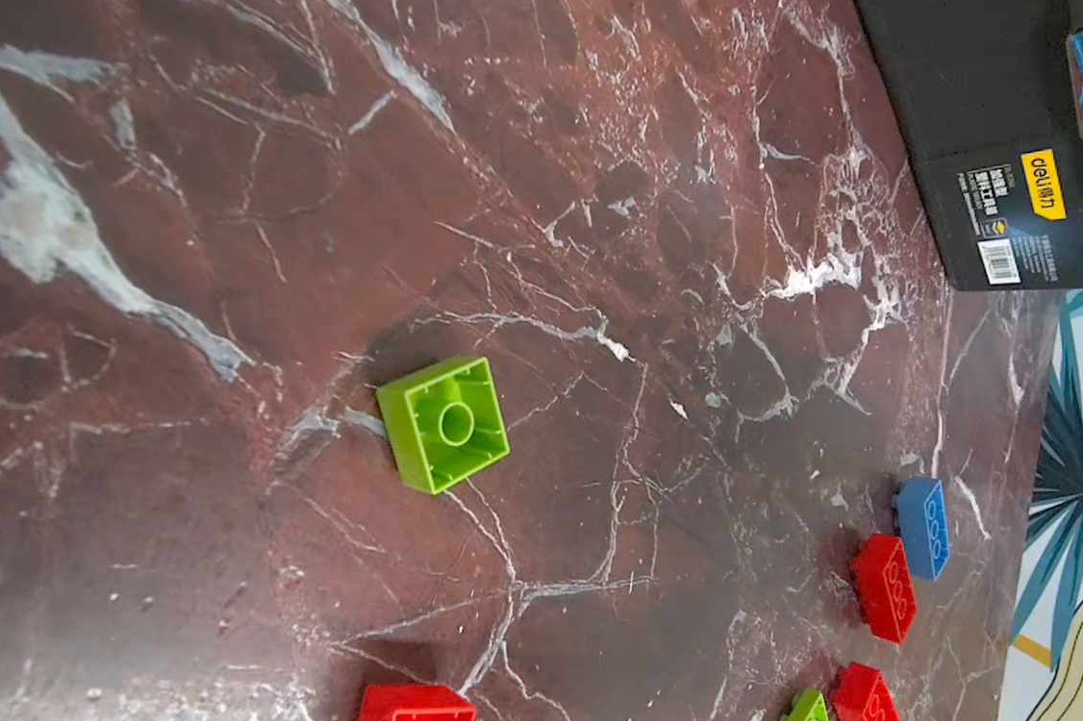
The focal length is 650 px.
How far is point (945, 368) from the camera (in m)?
0.536
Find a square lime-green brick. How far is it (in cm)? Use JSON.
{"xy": [441, 412], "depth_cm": 20.1}
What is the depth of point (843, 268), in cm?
41.2
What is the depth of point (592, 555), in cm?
27.8
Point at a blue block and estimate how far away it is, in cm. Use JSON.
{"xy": [922, 496], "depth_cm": 46.4}
